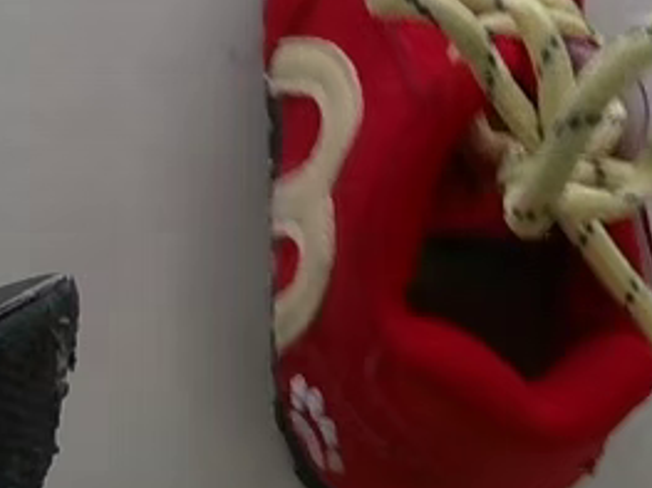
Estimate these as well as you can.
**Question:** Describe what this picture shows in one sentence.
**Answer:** A close-up from above of a red shoe with cream, dark-flecked laces and a cream curved design on its side, with a dark object at the lower left edge.

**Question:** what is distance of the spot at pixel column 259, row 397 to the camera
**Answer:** 0.193 m.

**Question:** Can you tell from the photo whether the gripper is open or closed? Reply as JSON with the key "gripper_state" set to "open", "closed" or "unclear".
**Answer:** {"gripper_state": "unclear"}

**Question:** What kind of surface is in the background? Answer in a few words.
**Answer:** A plain, light grey surface

